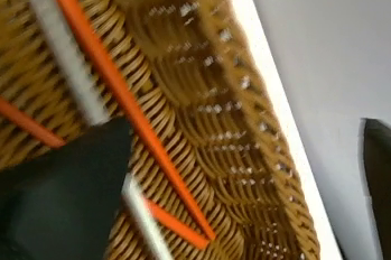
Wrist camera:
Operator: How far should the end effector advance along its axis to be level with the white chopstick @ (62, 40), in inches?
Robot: 1.8 in
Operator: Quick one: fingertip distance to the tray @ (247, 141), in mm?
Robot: 82 mm
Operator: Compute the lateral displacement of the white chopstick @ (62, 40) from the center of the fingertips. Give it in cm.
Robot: left by 7.7 cm
